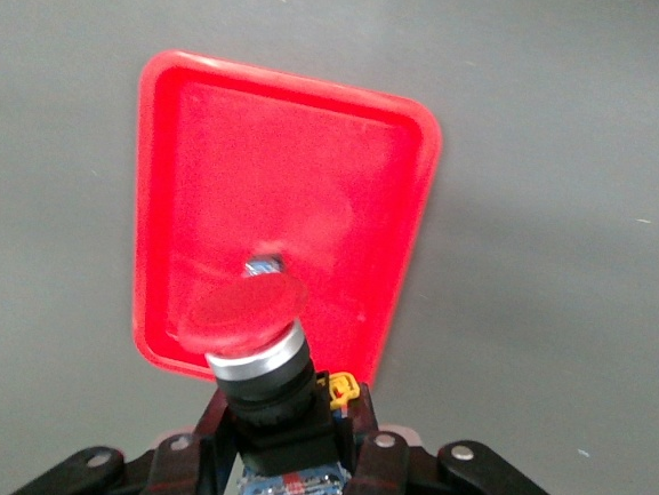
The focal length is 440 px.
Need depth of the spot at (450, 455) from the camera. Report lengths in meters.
Somewhere near 0.107 meters.
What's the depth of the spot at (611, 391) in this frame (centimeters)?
47.0 centimeters, roughly.
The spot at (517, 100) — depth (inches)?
15.0 inches.
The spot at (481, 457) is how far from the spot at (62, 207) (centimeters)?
About 48.6 centimeters, straight-line.
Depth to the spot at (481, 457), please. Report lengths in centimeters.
It's about 10.6 centimeters away.
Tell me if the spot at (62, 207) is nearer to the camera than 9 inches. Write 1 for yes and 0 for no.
0
